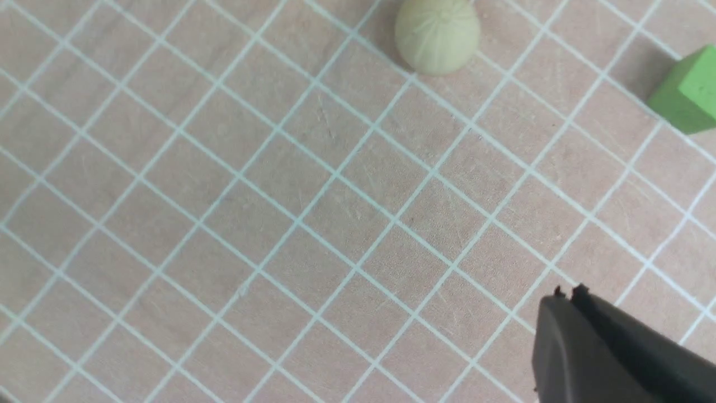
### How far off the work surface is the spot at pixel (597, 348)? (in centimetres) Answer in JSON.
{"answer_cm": 24.3}

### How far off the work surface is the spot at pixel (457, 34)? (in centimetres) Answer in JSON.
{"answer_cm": 3.3}

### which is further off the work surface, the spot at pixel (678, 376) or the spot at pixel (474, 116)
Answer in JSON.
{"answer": "spot at pixel (678, 376)"}

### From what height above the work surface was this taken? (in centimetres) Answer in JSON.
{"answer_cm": 32.8}

